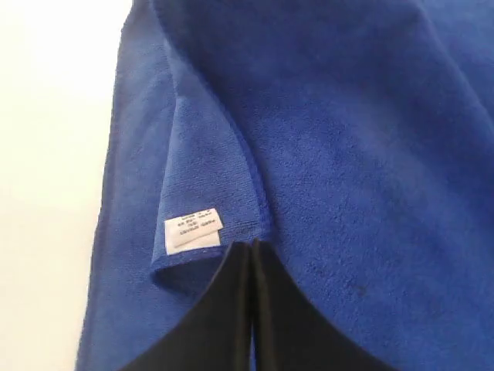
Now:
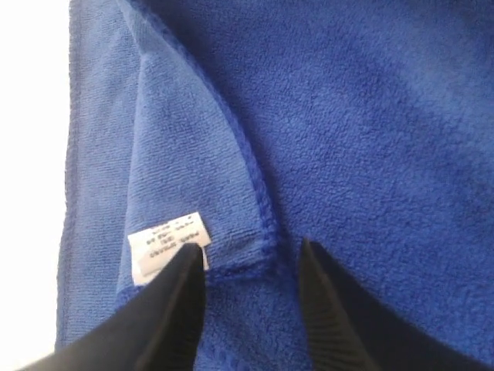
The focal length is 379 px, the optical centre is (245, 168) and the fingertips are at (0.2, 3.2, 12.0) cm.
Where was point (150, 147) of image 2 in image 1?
[182, 161]
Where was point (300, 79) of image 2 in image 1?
[290, 126]
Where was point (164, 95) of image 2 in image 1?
[195, 126]
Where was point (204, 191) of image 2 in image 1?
[219, 195]
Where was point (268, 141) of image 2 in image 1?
[266, 165]
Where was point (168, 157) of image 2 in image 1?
[195, 170]
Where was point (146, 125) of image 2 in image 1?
[180, 146]
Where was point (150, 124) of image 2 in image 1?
[183, 146]
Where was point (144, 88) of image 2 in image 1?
[179, 120]
